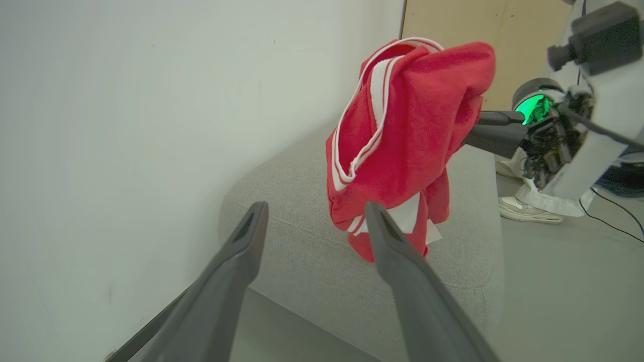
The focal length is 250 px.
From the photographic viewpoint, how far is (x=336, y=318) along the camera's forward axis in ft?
1.393

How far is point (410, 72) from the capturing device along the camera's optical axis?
171 mm

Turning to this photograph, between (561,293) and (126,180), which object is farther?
(561,293)

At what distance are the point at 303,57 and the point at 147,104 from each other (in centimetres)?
51.4

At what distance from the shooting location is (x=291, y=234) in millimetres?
429

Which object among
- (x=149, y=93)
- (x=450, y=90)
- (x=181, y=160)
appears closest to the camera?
(x=450, y=90)

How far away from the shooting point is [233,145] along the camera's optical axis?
0.636 m

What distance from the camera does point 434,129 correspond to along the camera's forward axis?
16.3 centimetres

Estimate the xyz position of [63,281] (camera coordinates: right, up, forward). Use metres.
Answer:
(-0.437, -0.153, 0.381)

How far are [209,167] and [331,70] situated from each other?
0.638m

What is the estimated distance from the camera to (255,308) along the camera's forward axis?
63.8cm

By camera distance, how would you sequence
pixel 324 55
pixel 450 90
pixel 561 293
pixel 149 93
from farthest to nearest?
pixel 324 55, pixel 561 293, pixel 149 93, pixel 450 90

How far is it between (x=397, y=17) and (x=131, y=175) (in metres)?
1.671

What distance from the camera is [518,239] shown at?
85.4 centimetres

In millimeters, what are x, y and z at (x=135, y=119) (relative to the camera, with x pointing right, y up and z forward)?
(-331, 125, 416)

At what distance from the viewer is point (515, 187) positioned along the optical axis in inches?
40.87

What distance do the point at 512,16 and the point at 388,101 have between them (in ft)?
5.849

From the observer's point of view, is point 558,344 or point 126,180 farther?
point 558,344

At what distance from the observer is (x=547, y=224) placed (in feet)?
3.031

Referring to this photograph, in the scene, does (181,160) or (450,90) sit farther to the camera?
(181,160)

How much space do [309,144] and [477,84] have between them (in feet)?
1.711

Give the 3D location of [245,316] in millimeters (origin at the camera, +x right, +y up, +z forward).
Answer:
(-200, -320, 613)

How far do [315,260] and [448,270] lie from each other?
201 millimetres
